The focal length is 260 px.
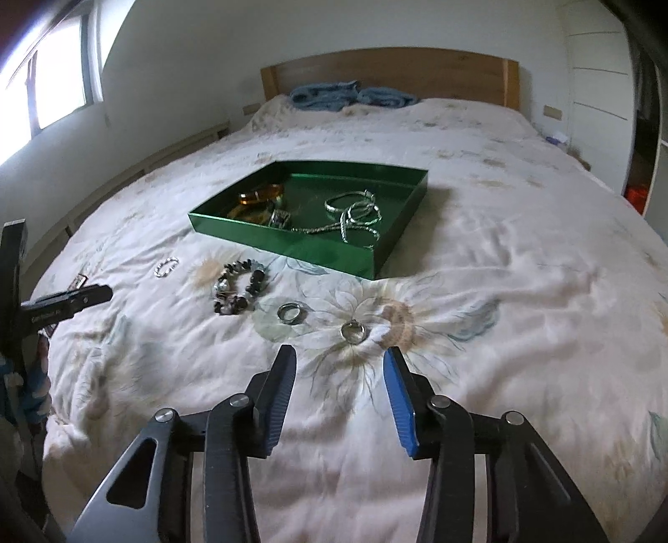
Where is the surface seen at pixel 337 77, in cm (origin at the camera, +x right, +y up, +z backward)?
(-1.9, 144.0, -136.0)

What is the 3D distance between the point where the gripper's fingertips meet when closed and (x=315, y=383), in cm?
4.6

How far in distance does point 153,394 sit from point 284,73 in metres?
2.101

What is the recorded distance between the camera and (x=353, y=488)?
0.108 metres

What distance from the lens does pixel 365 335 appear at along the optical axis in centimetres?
18.3

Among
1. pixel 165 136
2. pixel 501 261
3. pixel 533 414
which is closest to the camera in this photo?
pixel 533 414

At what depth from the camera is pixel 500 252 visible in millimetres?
230

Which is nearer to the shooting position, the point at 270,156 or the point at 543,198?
the point at 543,198

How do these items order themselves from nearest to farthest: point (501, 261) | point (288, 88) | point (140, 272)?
point (501, 261) → point (140, 272) → point (288, 88)

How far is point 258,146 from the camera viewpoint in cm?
81.7

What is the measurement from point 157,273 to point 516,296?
1.348ft

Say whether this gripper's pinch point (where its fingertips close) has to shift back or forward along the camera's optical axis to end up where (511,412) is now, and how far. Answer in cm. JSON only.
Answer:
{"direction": "back", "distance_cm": 6.4}

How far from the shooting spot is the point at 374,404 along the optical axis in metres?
0.144

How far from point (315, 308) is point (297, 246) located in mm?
76

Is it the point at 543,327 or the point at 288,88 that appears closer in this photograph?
the point at 543,327

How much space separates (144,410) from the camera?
0.142 meters

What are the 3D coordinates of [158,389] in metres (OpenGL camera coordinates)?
(-0.150, -0.086, -0.160)

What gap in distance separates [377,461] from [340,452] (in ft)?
0.072

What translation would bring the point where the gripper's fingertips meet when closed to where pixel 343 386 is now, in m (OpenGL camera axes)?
(0.001, -0.029, -0.027)

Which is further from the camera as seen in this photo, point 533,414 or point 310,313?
point 310,313

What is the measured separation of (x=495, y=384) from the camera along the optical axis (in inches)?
5.36

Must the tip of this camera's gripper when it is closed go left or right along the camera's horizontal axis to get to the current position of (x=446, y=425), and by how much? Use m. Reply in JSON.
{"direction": "right", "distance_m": 0.031}

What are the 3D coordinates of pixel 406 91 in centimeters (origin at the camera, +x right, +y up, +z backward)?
(43.6, 127.7, -131.3)

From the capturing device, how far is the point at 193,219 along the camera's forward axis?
1.086 ft

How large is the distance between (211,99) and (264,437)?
239.8cm

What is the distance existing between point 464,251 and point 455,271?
0.114ft

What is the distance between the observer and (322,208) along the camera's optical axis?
341 millimetres
